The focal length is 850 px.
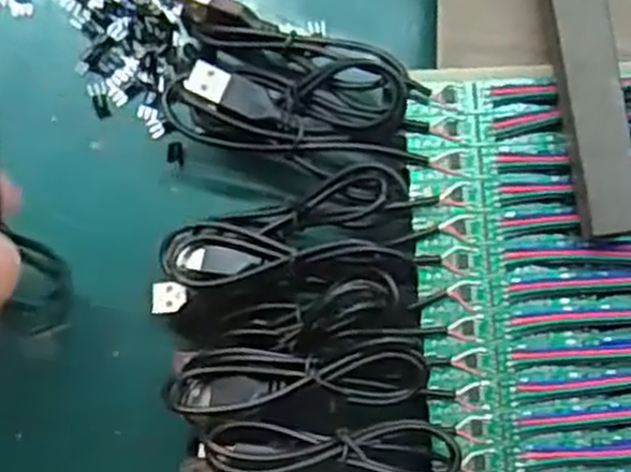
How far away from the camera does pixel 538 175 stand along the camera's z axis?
1.006 feet

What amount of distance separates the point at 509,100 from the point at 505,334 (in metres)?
0.085

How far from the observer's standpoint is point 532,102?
1.013ft

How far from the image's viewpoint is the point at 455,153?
0.307 m

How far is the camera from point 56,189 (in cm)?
33.6

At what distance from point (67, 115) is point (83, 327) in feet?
0.263

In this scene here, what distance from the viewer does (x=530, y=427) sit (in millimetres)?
294

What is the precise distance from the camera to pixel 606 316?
299 millimetres

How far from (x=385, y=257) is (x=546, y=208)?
6.3cm

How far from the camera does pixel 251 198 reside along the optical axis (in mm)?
341

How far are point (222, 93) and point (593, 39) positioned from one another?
13.0cm

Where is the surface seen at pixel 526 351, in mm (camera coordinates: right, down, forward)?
(76, 42, 298)

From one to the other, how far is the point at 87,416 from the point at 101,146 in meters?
0.102

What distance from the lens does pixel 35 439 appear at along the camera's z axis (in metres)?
0.323

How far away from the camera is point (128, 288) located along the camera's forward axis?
33.0 centimetres

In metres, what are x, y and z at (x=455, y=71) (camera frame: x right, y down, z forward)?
(0.052, -0.060, 0.314)

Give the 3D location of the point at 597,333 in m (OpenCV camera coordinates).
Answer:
(0.103, 0.035, 0.299)
